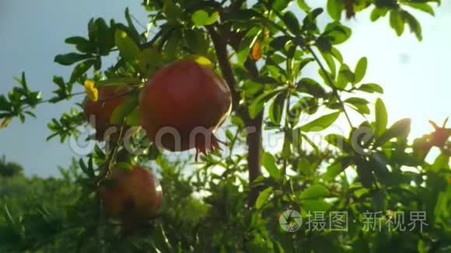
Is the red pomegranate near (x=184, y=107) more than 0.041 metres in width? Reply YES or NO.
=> YES
